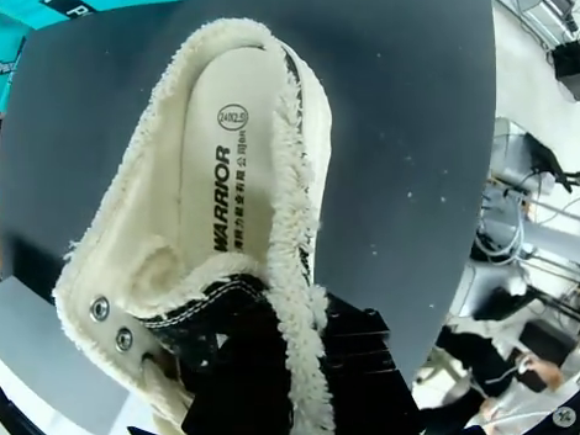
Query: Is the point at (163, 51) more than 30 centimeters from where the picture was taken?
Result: No
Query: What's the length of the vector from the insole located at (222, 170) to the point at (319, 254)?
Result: 14.8 centimeters
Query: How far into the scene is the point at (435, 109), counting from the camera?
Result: 21.5 centimeters
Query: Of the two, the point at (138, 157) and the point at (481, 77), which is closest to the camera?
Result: The point at (138, 157)
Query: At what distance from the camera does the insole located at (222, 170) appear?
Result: 11.0 centimeters
